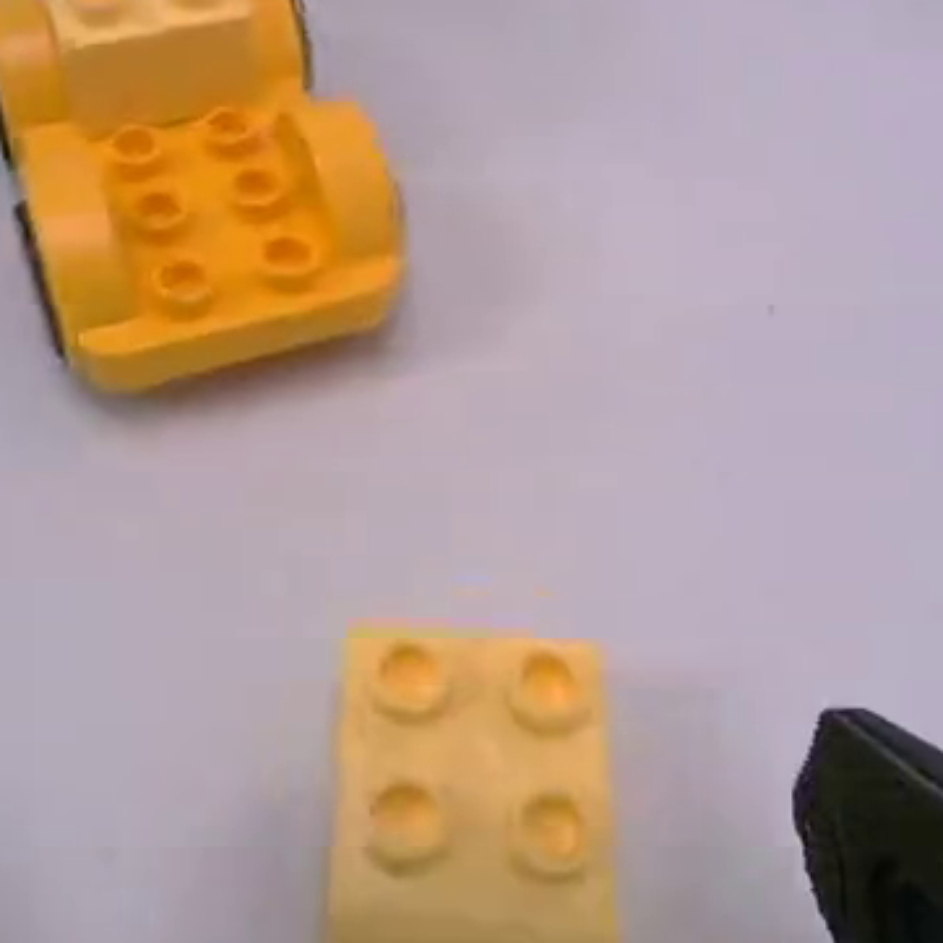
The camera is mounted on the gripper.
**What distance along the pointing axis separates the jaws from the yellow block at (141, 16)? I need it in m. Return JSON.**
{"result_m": 0.111}

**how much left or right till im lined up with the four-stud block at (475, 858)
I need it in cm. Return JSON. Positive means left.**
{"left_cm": -1.5}

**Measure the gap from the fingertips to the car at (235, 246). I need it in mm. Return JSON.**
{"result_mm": 93}

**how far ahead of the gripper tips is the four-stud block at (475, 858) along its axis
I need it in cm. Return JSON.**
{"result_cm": 0.7}

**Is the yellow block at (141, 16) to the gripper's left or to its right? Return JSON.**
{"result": "left"}

